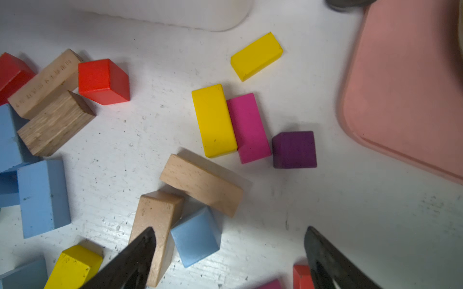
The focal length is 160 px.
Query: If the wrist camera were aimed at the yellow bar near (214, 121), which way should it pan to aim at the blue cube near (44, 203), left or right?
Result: Left
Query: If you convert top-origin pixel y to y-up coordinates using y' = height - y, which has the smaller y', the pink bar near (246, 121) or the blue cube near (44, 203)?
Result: The blue cube
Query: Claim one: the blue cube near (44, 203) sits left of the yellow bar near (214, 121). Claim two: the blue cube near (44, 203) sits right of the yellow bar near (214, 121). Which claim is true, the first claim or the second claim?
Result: The first claim
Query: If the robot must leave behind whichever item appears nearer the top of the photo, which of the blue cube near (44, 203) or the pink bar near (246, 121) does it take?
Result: The blue cube
